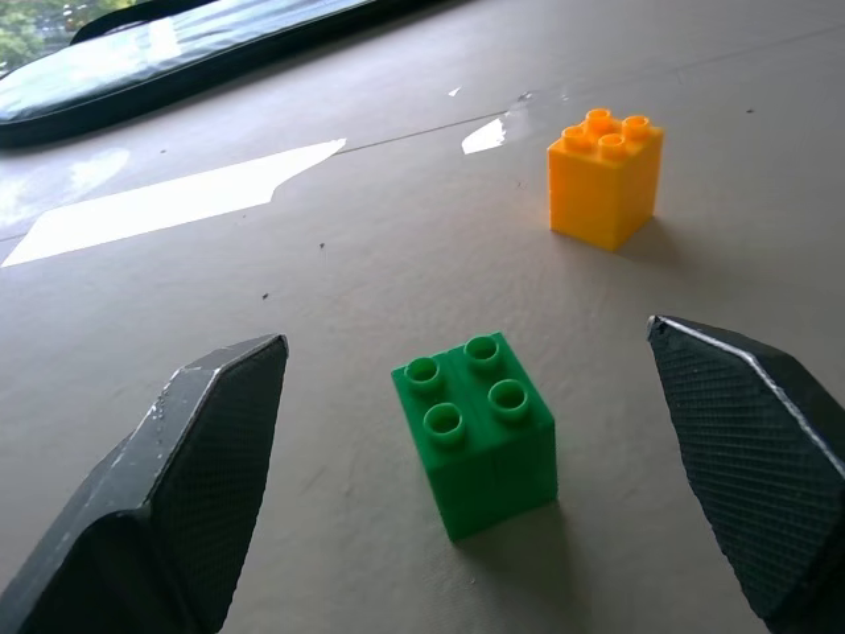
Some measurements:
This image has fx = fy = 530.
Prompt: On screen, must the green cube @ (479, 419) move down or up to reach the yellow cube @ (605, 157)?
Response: up

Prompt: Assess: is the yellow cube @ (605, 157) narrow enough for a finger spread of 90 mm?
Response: Yes.

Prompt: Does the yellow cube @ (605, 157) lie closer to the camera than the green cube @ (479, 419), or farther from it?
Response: farther

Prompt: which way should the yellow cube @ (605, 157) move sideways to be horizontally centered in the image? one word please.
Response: left

